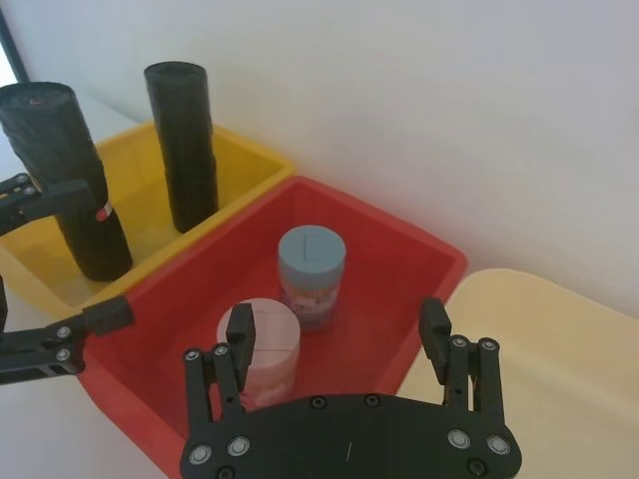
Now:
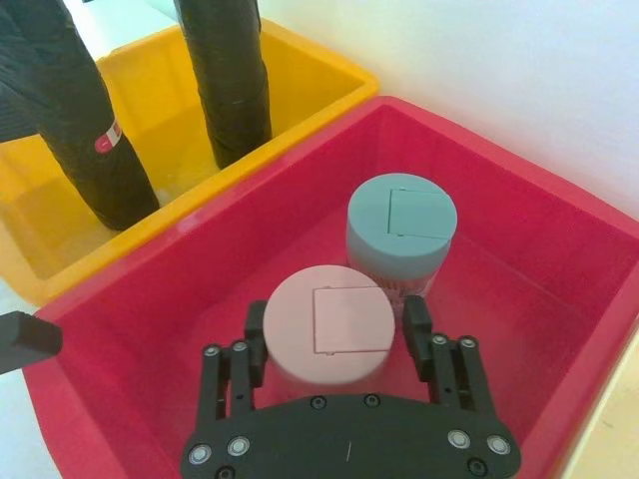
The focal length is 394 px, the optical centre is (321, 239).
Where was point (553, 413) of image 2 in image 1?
[399, 348]
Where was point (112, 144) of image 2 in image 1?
[107, 214]
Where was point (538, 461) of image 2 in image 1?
[391, 370]
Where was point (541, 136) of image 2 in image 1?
[397, 198]
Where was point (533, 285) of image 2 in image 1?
[404, 295]
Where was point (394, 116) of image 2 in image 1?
[305, 189]
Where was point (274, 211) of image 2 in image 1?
[226, 256]
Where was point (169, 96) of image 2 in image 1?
[132, 178]
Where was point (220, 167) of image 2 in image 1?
[180, 230]
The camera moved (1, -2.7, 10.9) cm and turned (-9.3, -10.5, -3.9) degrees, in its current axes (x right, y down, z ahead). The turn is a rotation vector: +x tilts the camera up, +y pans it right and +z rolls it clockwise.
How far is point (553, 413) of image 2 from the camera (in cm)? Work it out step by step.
Same point in image 1: (399, 348)
Lens distortion: small
Without the rotation = (399, 348) rotated by (9.3, 10.5, 3.9) degrees = (468, 293)
Shift in y = 293 - 413 = -120 px
Pixels from centre = 293 - 239 = 54 px
Depth = (focal length × move down - pixels from centre × move ahead) / shift = (394 × (-2.7) - 54 × 10.9) / (-120) = (-1063.8 - 588.6) / (-120) = -1652.4 / (-120) = 13.8 cm
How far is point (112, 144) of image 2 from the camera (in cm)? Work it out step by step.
Same point in image 1: (107, 214)
Lens distortion: small
Without the rotation = (107, 214) rotated by (9.3, 10.5, 3.9) degrees = (193, 141)
Shift in x = 193 - 112 = 81 px
Pixels from centre = 193 - 321 = -128 px
Depth = (focal length × move right - pixels from centre × move ahead) / shift = (394 × 1 - (-128) × 10.9) / 81 = (394 - (-1395.2)) / 81 = 1789.2 / 81 = 22.1 cm
